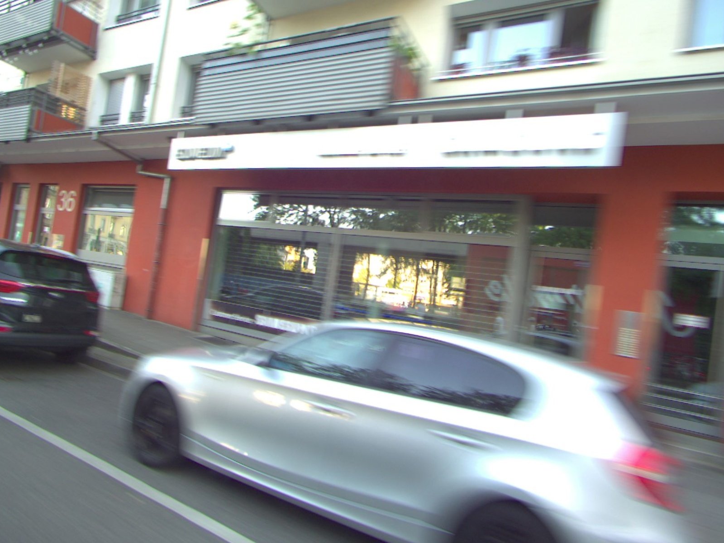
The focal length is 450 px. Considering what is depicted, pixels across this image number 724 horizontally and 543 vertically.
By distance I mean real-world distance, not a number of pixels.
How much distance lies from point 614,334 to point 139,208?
406 inches

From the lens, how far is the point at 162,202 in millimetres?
10466

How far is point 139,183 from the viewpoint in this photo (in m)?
10.9

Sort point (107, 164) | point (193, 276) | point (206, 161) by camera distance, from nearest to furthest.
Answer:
point (206, 161) < point (193, 276) < point (107, 164)

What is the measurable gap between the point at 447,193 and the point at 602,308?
280 centimetres

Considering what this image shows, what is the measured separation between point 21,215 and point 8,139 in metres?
3.26

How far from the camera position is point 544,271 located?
467 inches

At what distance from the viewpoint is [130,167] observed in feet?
36.6

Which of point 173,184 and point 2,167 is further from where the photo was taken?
point 2,167

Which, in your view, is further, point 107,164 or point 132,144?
point 107,164

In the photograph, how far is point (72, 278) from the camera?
5.78 metres

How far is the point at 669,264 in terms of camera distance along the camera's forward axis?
630cm

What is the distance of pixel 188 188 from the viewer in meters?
10.1

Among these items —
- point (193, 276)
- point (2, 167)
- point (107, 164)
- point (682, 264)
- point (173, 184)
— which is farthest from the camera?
point (2, 167)

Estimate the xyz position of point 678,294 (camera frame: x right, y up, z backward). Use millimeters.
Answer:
(13175, -952, -19463)

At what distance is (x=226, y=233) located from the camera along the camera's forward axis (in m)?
10.1

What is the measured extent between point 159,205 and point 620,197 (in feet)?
30.8

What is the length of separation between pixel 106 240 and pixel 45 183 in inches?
94.6

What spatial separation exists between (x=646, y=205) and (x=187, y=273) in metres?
8.55

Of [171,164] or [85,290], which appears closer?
[85,290]

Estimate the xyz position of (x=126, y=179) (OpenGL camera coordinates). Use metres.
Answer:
(-6.07, 2.28, -11.19)

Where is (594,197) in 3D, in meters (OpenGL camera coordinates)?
(3.31, 1.02, -6.65)

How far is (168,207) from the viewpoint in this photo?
10347 millimetres
